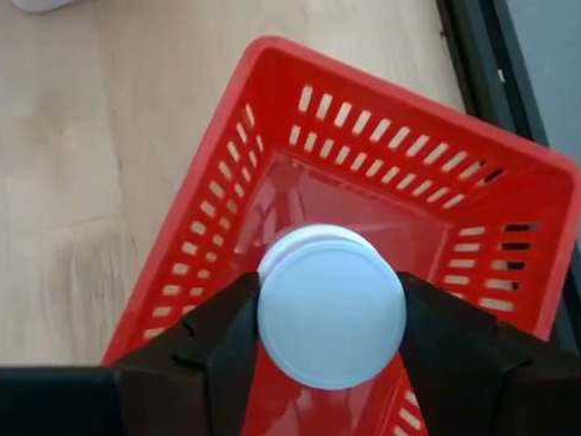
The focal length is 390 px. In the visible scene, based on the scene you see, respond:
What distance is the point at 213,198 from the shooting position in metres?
0.12

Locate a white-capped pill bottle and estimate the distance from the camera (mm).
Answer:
[331, 305], 87 mm

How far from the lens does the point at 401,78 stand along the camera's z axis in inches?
7.13

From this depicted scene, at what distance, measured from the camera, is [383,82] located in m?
0.12

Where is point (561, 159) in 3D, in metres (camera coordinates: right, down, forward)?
(0.081, -0.018, 0.117)

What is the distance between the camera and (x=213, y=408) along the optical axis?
64 millimetres

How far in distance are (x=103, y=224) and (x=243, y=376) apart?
106 millimetres

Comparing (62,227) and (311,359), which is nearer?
(311,359)

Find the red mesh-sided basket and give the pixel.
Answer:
[260, 218]

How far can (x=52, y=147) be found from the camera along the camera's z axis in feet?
0.54

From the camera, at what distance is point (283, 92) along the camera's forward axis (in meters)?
0.13

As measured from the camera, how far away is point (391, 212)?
6.60 inches

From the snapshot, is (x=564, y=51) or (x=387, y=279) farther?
(x=564, y=51)

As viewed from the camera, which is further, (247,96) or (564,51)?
(564,51)

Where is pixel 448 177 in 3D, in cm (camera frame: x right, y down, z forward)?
(5.8, -1.5, 14.4)

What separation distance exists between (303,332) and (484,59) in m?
0.14

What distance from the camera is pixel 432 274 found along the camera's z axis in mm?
165

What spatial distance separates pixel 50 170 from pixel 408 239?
15.3 centimetres

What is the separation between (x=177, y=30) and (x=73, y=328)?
13.4 cm
